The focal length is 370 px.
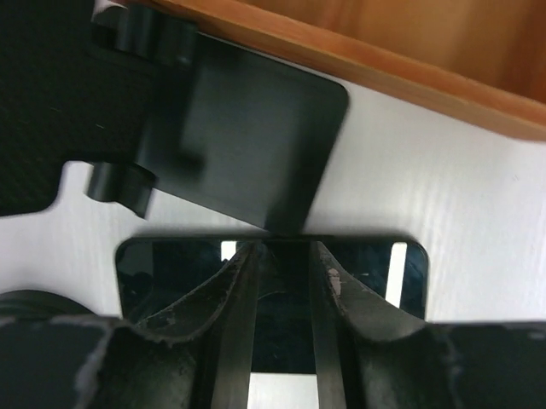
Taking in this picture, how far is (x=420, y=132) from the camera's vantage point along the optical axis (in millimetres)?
155

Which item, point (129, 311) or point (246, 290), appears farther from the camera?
point (129, 311)

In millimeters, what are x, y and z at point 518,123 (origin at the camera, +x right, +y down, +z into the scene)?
(77, -26, 113)

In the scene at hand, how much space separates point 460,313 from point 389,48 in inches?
4.85

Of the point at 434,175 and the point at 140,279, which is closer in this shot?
the point at 434,175

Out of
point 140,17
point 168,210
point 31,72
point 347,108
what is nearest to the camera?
point 31,72

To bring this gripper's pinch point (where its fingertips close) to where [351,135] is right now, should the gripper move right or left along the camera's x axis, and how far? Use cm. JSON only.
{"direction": "right", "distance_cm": 3.0}

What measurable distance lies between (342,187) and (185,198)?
0.234 feet

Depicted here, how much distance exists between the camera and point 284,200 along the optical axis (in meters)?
0.163

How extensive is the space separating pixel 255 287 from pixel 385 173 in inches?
3.05

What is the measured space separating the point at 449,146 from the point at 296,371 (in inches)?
5.08

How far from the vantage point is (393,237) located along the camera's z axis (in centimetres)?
16.5

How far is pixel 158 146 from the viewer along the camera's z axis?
0.165m

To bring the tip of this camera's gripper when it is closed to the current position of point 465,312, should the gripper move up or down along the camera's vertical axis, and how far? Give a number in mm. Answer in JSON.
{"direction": "down", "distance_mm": 32}

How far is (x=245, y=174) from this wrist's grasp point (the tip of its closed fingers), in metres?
0.039

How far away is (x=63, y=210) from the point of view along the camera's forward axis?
0.619 feet

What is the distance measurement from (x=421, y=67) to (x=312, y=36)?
3.3 centimetres

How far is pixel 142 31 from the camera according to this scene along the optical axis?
116 millimetres

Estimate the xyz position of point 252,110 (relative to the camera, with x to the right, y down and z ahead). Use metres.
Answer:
(-0.008, -0.040, 0.156)

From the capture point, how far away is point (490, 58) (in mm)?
141

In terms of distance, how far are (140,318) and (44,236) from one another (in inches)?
2.58

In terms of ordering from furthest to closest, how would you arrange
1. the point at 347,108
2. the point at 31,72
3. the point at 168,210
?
the point at 168,210, the point at 347,108, the point at 31,72

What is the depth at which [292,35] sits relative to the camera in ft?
0.360

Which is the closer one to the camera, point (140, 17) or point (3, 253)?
point (140, 17)

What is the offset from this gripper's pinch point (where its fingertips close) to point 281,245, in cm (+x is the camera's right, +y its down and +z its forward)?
(0.0, 0.0, 2.2)

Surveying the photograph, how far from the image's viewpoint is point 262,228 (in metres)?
0.168

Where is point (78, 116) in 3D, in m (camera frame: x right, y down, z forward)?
(-0.057, -0.026, 0.110)
